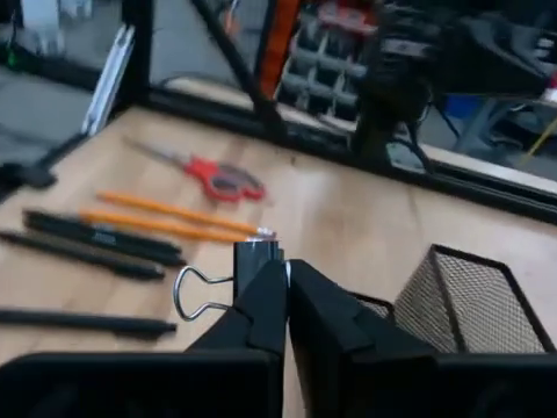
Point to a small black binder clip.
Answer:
(253, 264)

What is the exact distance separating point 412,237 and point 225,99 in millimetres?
356

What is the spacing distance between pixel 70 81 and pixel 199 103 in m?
0.194

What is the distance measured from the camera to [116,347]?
24.1 cm

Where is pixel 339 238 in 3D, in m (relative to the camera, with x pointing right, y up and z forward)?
(0.065, -0.032, 0.411)

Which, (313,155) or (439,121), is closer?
(313,155)

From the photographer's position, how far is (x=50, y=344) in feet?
0.757

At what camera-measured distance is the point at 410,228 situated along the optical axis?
0.464 meters

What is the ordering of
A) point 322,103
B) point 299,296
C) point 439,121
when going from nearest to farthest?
1. point 299,296
2. point 322,103
3. point 439,121

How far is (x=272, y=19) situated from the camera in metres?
2.086

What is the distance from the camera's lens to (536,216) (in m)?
0.568

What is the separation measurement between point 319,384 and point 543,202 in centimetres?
65.5

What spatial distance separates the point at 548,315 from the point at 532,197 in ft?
0.861

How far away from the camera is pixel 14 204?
1.045ft

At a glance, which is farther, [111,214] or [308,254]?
[308,254]

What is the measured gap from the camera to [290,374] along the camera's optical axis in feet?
0.862

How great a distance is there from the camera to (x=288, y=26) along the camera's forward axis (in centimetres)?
202.4

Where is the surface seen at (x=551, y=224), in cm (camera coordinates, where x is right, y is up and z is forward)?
(39.1, -2.3, 57.0)
